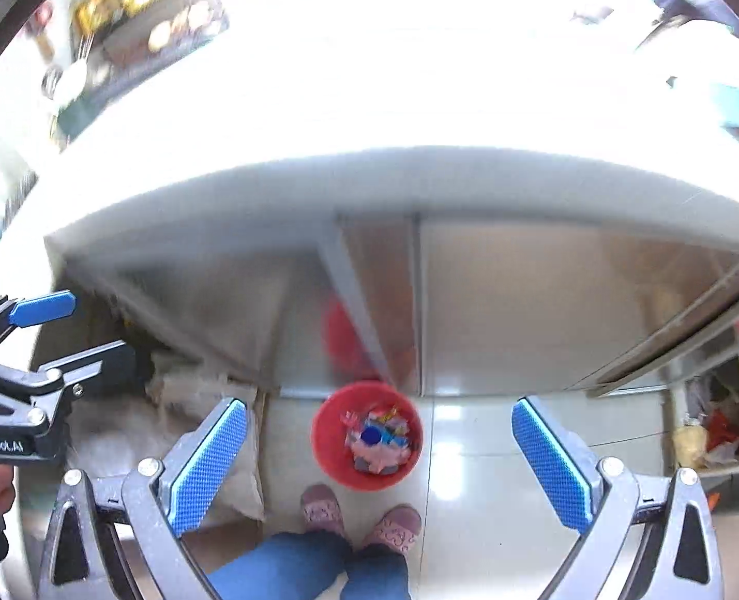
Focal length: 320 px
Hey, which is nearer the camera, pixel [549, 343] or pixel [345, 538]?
pixel [549, 343]
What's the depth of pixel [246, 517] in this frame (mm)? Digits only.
584
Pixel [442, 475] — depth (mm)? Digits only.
709
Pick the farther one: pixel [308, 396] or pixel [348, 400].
pixel [308, 396]
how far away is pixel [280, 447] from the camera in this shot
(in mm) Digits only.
794
